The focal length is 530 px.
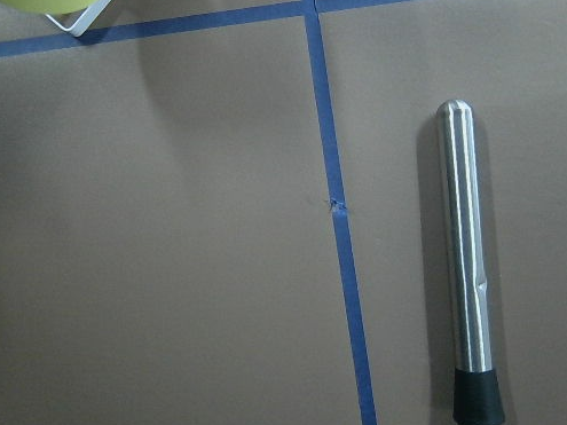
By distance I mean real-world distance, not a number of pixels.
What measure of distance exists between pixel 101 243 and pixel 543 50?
1.055 ft

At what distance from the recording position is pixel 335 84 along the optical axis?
0.351 metres

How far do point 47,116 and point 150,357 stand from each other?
0.569 ft

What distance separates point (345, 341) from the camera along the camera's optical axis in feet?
1.177

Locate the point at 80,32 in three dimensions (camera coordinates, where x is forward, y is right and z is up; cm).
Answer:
(34.6, -13.2, 11.7)

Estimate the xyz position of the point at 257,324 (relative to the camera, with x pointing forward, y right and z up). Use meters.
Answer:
(0.359, -0.017, -0.075)

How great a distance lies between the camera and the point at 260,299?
14.09 inches

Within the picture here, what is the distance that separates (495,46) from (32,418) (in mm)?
395

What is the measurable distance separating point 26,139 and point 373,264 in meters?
0.243

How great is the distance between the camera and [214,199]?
35.5cm

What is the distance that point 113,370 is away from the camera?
14.19 inches

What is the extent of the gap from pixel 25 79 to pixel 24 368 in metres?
0.190

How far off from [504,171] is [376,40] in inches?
4.83

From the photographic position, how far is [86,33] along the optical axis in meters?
0.350

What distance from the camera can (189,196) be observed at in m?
0.355

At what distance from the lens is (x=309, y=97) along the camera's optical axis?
35.2 centimetres

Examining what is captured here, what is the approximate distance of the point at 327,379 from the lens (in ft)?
1.181

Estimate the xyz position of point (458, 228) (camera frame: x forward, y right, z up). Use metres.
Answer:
(0.342, 0.113, -0.010)
